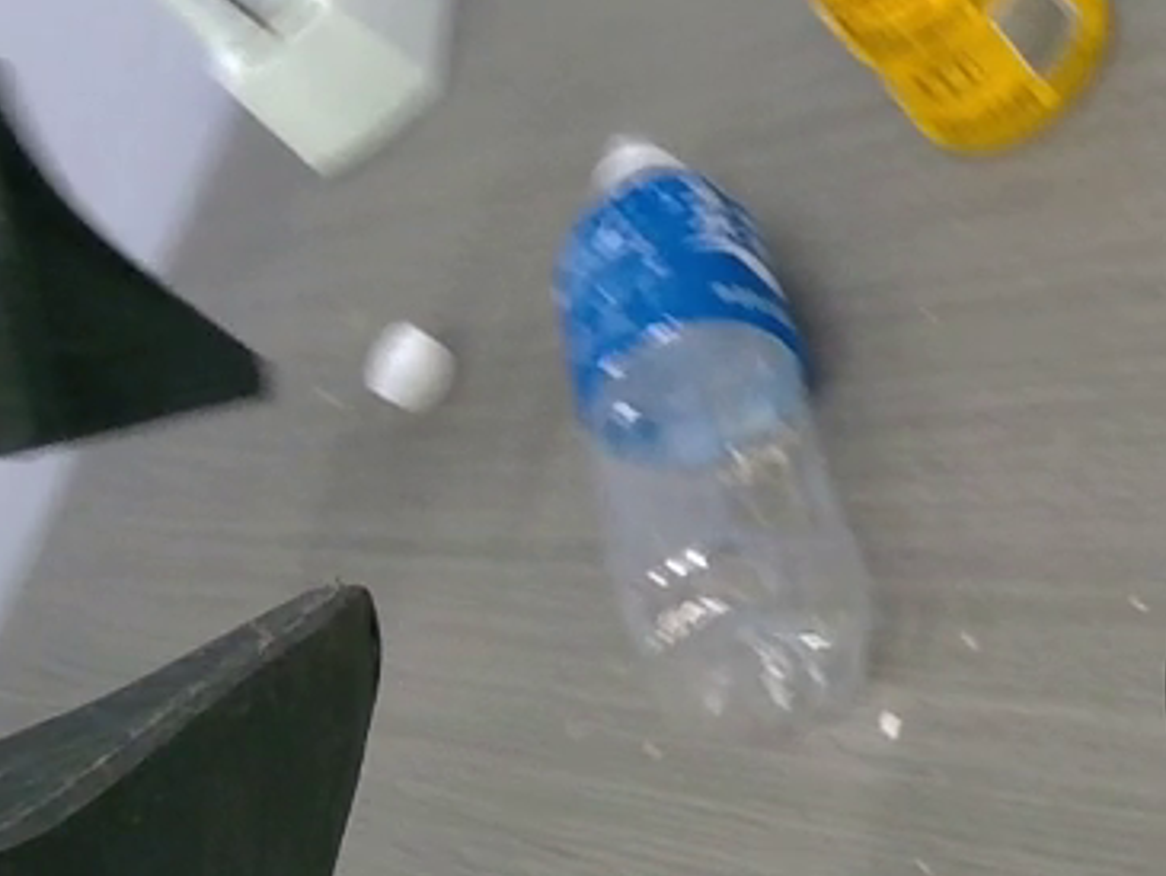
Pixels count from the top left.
(1) Would the bottle @ x=729, y=548 need a longer hook than the white cap @ x=410, y=362 to pull it in to the camera?
Solution: no
(2) Ranking the objects by how close they appear to the image's bottom edge, closest first, does the bottle @ x=729, y=548 rank above the white cap @ x=410, y=362?
Solution: yes
(3) If every pixel's x is replaced by image width minus x, does the white cap @ x=410, y=362 then sit to the left or right of the bottle @ x=729, y=548?
Solution: right
(4) Is it correct to say that the bottle @ x=729, y=548 sits farther from the camera than the white cap @ x=410, y=362?
Solution: no
(5) If you edit the photo so the bottle @ x=729, y=548 and the white cap @ x=410, y=362 trade places, would the bottle @ x=729, y=548 then be on the right or left of the white cap @ x=410, y=362?
Solution: left
